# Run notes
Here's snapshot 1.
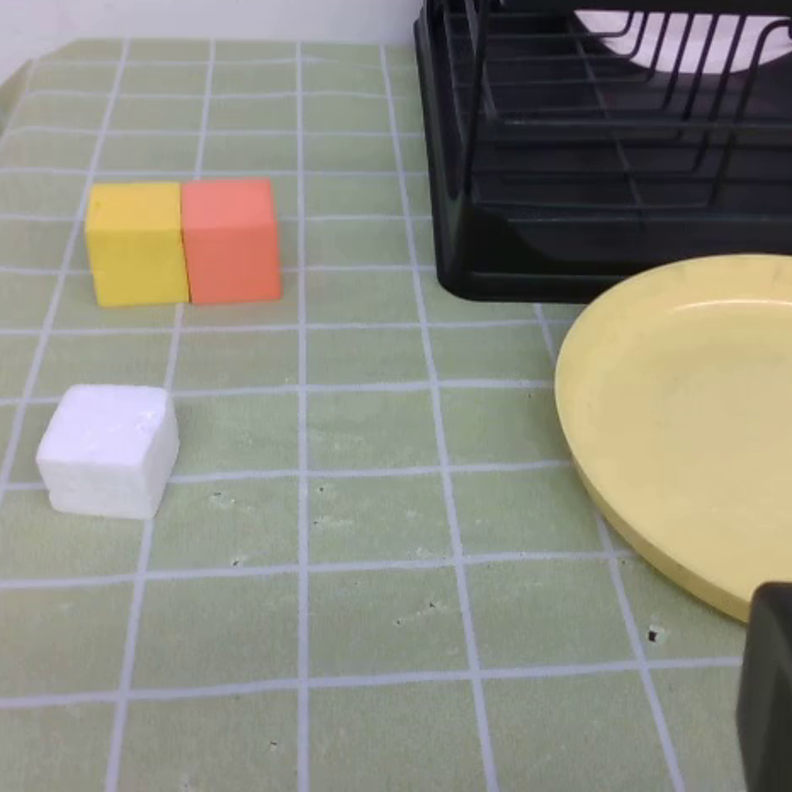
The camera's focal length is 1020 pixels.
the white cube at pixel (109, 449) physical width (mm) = 42
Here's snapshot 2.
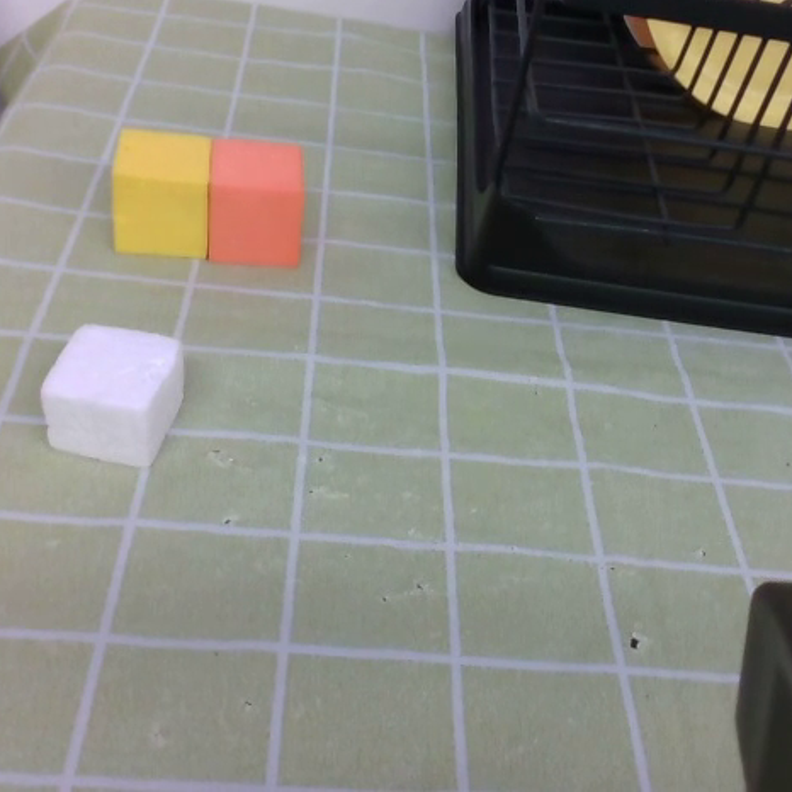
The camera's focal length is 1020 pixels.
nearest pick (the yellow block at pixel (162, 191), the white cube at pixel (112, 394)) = white cube
